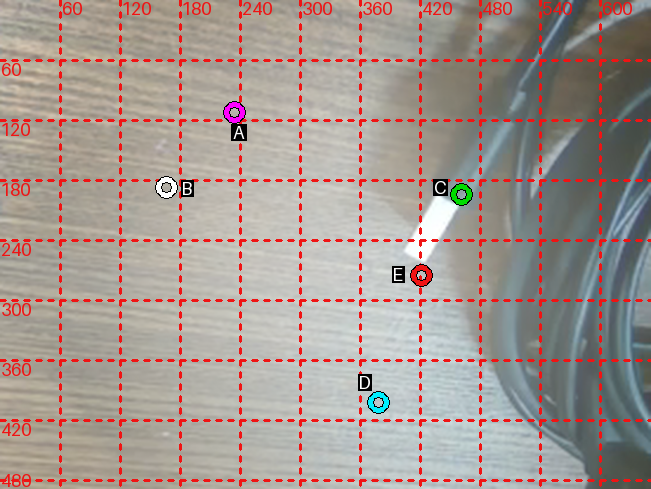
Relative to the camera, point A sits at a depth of 12.6 cm.
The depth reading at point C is 13.9 cm.
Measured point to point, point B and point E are 5.2 cm apart.
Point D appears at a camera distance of 16.4 cm.
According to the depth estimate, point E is 15.1 cm from the camera.
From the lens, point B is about 13.0 cm away.
